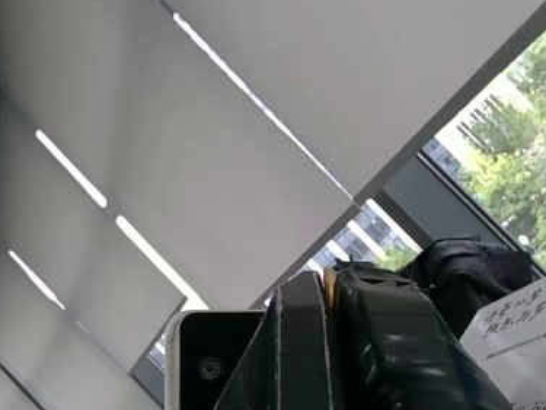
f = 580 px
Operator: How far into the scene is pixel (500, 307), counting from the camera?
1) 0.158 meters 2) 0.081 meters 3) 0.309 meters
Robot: 3) 0.309 meters
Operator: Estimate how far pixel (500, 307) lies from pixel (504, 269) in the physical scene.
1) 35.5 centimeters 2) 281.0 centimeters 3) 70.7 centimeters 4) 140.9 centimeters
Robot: 3) 70.7 centimeters
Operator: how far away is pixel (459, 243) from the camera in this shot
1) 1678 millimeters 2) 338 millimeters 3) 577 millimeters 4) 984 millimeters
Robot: 4) 984 millimeters
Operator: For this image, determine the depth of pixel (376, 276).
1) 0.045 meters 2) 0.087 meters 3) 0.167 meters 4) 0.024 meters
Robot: 2) 0.087 meters
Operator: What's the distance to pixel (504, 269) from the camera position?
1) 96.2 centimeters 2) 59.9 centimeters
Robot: 1) 96.2 centimeters
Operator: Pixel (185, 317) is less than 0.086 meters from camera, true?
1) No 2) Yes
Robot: 1) No
